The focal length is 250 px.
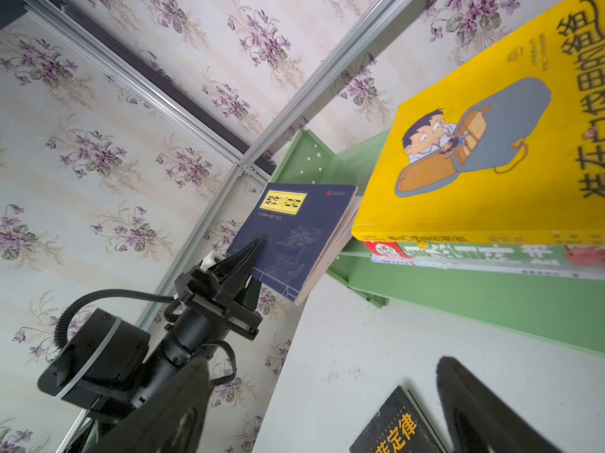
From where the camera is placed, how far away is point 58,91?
2.098 ft

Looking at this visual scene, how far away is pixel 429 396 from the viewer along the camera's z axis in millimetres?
401

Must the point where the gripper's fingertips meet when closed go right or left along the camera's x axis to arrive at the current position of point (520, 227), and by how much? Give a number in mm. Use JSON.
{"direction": "right", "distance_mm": 98}

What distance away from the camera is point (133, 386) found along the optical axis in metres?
0.286

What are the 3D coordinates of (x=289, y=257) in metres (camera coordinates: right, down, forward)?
(-0.013, 0.031, 0.278)

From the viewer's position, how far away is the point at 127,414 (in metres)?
0.069

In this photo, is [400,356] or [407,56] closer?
[407,56]

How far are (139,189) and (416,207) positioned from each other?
735 millimetres

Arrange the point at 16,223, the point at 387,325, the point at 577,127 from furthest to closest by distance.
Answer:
the point at 16,223, the point at 387,325, the point at 577,127

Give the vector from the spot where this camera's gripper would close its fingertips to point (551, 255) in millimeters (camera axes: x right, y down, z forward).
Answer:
(118, -37, 24)

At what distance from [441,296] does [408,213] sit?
0.217m

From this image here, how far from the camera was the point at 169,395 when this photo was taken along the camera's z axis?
0.081 metres

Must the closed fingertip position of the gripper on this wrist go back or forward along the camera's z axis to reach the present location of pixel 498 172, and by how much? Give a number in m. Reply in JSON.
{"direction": "forward", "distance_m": 0.042}

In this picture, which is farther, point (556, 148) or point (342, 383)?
point (342, 383)

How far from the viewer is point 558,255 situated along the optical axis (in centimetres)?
11.6

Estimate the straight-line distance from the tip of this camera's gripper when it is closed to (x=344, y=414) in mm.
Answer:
521

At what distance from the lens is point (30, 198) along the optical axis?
59.2 centimetres

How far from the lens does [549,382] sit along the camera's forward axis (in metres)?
0.299

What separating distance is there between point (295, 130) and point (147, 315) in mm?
585

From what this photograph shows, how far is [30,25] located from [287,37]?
2.004ft

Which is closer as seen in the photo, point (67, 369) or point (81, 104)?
point (67, 369)

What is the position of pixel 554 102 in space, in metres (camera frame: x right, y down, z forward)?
(0.136, -0.063, 0.128)

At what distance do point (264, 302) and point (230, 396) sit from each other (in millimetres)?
256

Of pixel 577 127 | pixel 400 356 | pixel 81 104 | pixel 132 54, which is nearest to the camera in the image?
pixel 577 127

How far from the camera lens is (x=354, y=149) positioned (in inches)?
17.29

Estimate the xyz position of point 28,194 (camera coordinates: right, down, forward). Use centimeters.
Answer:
(-59.1, -6.4, 59.1)

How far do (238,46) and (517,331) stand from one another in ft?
2.259
